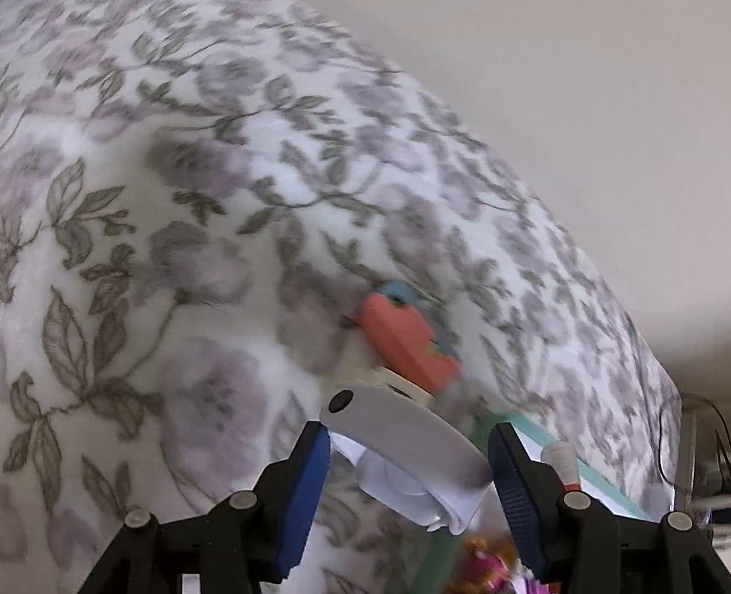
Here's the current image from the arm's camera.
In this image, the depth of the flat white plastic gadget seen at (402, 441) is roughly nine centimetres.
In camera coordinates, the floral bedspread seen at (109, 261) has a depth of seventeen centimetres.
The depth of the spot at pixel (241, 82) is twenty-six centimetres.
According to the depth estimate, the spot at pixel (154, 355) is sixteen centimetres from the camera.
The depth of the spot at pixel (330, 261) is twenty-three centimetres.
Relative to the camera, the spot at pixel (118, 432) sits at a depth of fourteen centimetres.
